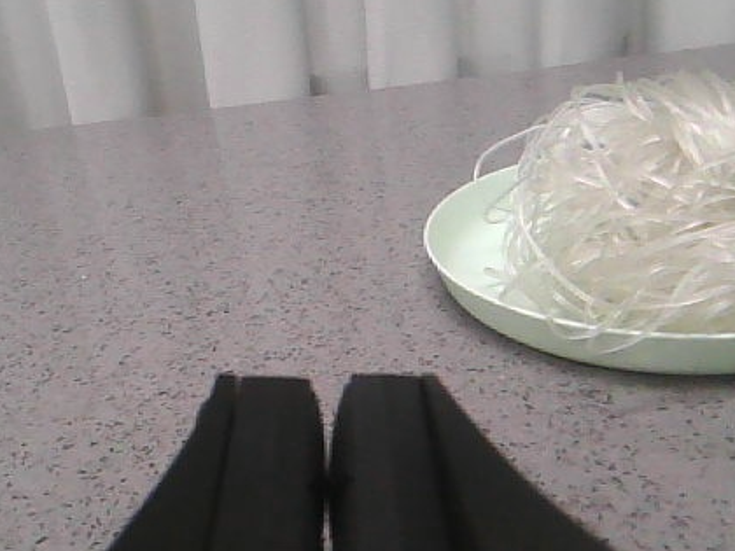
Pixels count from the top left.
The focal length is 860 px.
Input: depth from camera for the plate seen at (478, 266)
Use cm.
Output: ~36.0 centimeters.
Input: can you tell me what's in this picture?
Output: a pale green plate piled with thin translucent noodle-like strands sits on a speckled grey countertop, with black gripper fingers at the bottom and a white ridged surface behind.
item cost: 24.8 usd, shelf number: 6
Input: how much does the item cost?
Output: 24.8 usd
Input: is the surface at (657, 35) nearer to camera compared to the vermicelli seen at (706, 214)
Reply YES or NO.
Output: NO.
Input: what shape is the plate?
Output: it's round with a shallow curved rim.
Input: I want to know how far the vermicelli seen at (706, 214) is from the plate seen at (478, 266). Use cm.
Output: ~10.0 centimeters.
